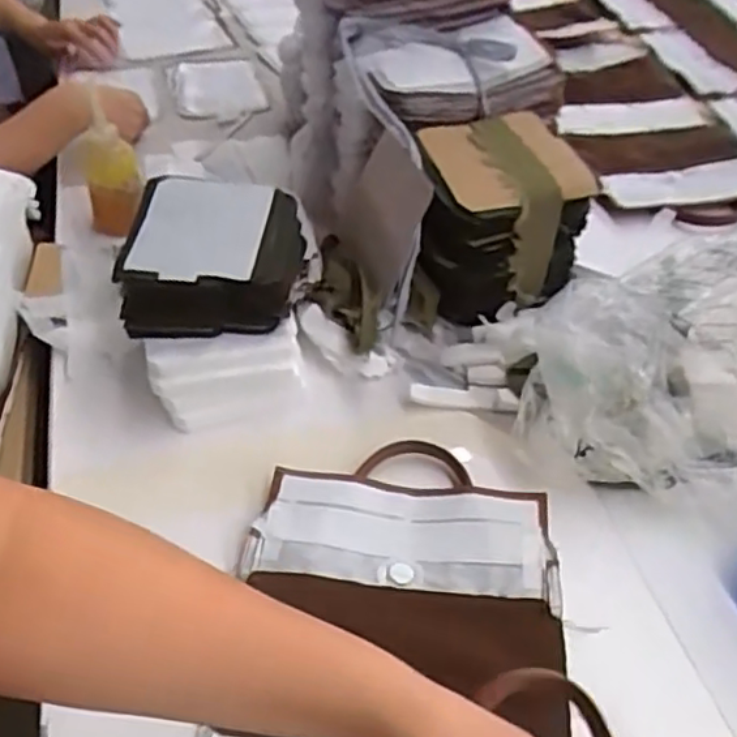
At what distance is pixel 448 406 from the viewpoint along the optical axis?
0.753 meters

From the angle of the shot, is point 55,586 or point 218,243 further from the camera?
point 218,243

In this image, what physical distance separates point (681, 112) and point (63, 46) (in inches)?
39.01

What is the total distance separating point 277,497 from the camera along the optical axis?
2.153 ft

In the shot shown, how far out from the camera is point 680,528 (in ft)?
2.071

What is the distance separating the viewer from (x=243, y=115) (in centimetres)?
123.8

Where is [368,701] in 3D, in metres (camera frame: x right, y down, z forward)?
(0.000, 0.146, 0.336)

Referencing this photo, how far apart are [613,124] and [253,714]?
1.016 meters

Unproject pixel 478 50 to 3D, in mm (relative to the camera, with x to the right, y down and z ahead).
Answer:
(111, -318, 811)

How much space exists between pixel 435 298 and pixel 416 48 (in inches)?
10.46

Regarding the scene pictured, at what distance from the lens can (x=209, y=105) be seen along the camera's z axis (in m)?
1.282

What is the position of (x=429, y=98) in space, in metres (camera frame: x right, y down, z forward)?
(0.061, -0.264, 0.792)

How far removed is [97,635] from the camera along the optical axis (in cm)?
32.7

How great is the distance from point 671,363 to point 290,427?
369 mm

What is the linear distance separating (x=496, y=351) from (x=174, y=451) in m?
0.326

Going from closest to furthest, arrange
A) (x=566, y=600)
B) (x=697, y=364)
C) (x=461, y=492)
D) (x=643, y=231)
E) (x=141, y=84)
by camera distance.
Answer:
(x=566, y=600) → (x=461, y=492) → (x=697, y=364) → (x=643, y=231) → (x=141, y=84)

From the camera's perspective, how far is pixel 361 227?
806mm

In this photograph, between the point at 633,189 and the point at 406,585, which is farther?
the point at 633,189

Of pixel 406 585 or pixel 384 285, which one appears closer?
pixel 406 585

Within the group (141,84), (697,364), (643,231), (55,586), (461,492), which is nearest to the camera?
(55,586)

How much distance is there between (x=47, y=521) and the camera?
1.062 ft

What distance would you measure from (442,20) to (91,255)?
1.557ft

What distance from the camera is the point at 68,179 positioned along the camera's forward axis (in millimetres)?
1090
